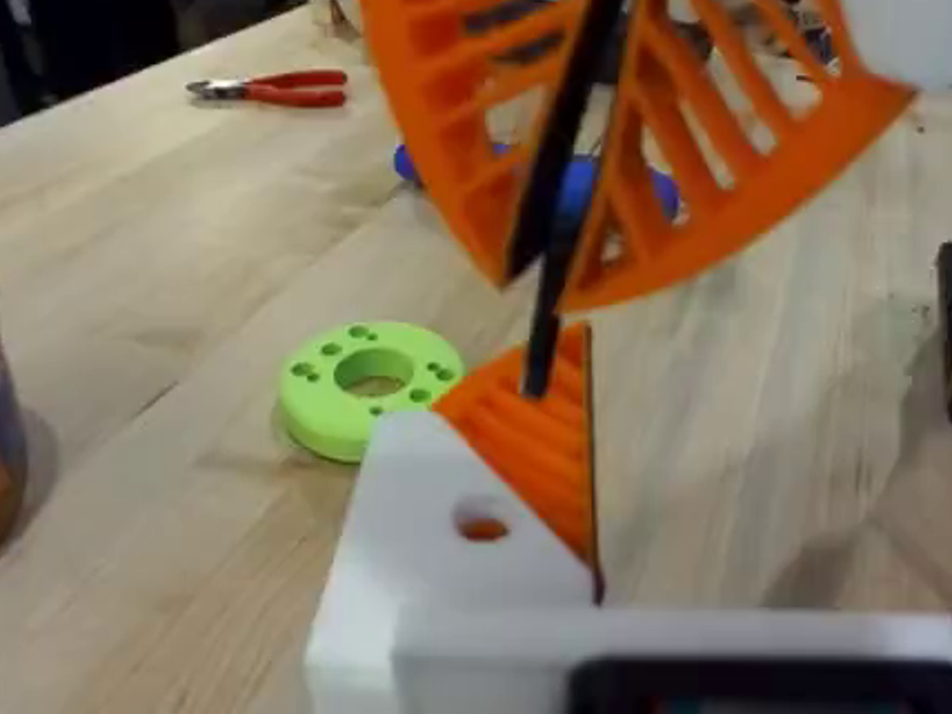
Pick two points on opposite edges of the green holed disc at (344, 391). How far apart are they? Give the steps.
Actual span ≈ 8.6 cm
Edges: (292, 432), (426, 330)
Span in pixels = √((426 − 292)² + (432 − 330)²) = 168 px
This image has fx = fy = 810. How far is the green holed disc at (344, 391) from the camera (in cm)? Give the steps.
Distance from the camera = focal length × actual span / span in pixels = 810 × 8.6 / 168 = 41.5 cm
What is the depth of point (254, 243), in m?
0.52
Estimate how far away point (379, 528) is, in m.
0.10
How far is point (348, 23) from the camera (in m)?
0.89
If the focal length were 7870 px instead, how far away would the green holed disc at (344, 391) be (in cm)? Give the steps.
Distance from the camera = focal length × actual span / span in pixels = 7870 × 8.6 / 168 = 402.9 cm
